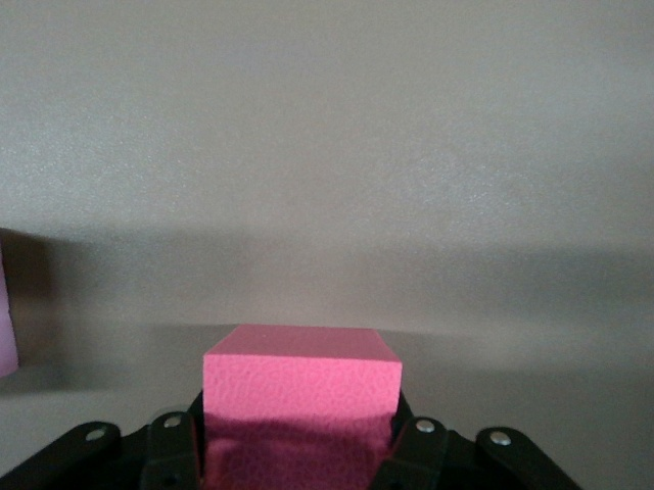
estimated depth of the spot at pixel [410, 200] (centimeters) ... 17
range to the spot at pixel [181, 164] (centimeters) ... 16
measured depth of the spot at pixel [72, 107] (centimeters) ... 16
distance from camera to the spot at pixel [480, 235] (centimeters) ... 17
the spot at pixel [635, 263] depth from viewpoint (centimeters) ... 17
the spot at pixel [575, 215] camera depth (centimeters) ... 17
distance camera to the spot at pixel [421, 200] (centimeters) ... 17
